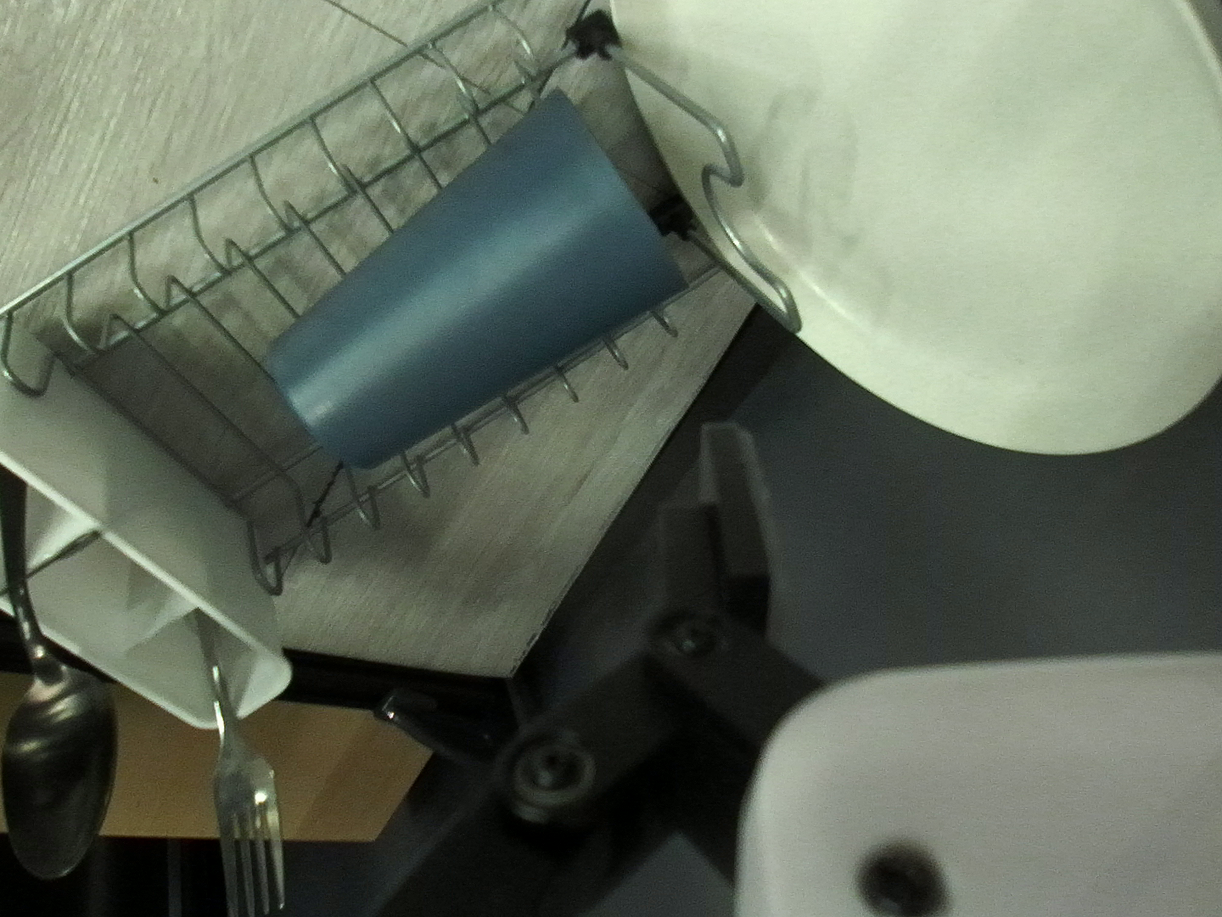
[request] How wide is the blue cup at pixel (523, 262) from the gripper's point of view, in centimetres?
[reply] Best guess: 7.0 centimetres.
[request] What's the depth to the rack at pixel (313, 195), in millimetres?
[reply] 367 millimetres from the camera.
